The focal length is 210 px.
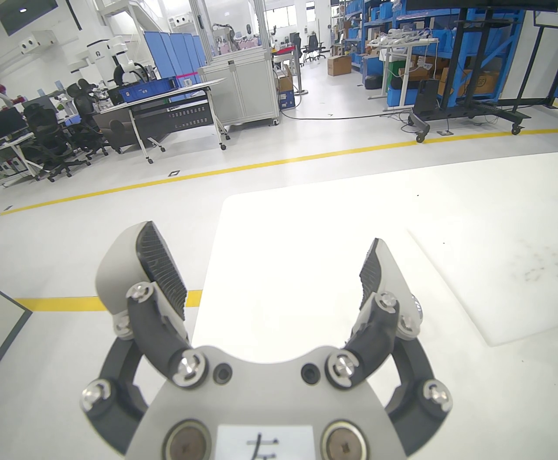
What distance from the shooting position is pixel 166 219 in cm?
170.4

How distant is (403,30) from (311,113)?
4.368 ft

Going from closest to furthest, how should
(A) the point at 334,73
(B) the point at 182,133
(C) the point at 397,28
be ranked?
(C) the point at 397,28
(B) the point at 182,133
(A) the point at 334,73

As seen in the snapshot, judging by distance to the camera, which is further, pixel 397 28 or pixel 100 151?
pixel 100 151

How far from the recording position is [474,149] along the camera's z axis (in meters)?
1.74

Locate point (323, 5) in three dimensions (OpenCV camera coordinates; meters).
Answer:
(1.205, -5.311, 4.516)

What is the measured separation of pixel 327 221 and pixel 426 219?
171 millimetres

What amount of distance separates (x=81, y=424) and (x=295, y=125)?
3136 mm

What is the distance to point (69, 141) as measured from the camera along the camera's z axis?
3.10m

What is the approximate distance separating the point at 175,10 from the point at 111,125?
11.159 ft

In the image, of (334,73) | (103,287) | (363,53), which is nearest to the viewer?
(103,287)

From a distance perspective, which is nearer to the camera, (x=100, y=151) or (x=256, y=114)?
(x=256, y=114)

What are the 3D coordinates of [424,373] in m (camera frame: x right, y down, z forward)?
(0.053, 0.050, 0.068)

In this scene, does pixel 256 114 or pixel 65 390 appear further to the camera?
pixel 256 114

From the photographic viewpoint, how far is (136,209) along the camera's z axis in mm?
1888

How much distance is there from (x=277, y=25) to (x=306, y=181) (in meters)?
5.50

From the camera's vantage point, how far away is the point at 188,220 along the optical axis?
1.64m

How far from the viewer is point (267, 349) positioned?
0.26 meters

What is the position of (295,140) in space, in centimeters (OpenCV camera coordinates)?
(27.4, -106.1, 241.8)

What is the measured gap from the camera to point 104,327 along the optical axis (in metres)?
1.06

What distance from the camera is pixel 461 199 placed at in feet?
1.24

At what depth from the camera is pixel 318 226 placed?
39.2cm

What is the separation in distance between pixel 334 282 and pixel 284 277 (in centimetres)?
7.6
